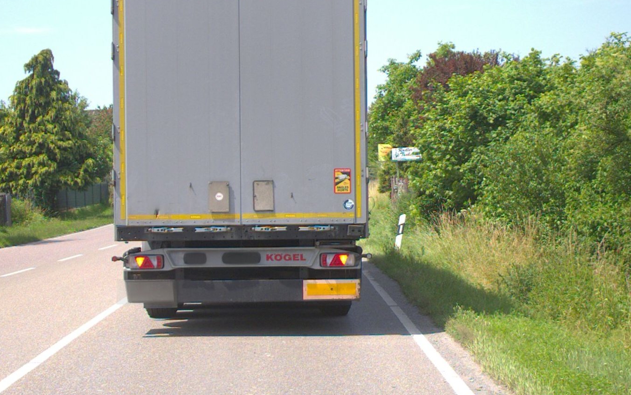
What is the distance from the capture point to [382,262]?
32.2 metres

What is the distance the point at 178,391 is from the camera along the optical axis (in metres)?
11.9

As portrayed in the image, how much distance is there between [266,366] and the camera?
13553mm

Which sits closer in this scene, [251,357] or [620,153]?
[251,357]

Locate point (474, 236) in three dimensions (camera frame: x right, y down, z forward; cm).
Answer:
(340, 82, 3428)

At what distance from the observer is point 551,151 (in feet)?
90.6

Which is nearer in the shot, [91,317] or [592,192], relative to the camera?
[91,317]

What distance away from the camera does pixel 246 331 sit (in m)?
16.9

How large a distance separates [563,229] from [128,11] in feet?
44.2

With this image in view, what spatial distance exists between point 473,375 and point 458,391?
0.96 meters

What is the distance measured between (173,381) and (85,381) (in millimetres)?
703

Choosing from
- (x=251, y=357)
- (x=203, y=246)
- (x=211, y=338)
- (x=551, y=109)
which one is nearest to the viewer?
(x=251, y=357)

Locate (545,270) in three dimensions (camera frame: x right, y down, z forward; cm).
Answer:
(340, 107, 2364)

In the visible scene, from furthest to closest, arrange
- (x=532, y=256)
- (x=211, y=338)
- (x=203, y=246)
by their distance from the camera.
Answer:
(x=532, y=256) → (x=203, y=246) → (x=211, y=338)

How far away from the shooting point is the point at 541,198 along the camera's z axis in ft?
91.8

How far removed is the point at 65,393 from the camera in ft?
38.6

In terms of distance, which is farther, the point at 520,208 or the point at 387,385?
the point at 520,208

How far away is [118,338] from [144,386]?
401cm

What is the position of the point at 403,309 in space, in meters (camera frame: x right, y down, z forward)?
(1.08, 1.38, 19.79)

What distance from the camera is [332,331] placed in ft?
55.3

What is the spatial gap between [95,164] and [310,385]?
59819 mm

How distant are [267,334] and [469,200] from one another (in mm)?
23392

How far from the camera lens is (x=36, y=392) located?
1175cm
